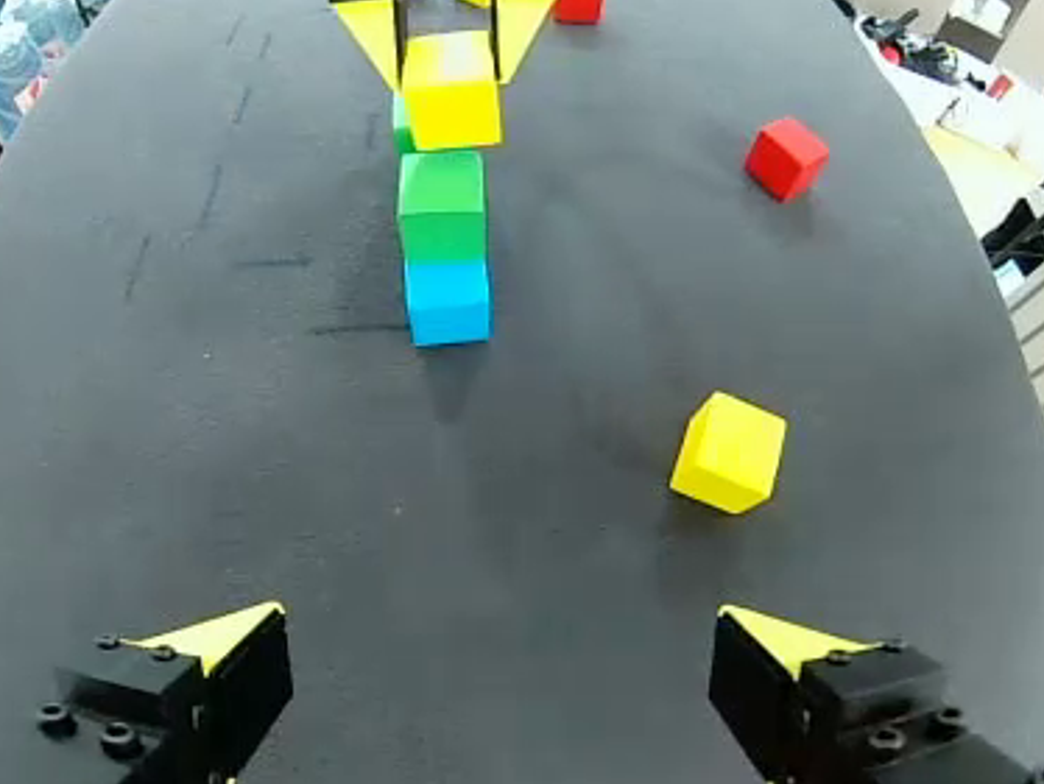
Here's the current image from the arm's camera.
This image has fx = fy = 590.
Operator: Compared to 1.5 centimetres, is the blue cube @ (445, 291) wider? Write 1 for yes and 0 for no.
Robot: 1
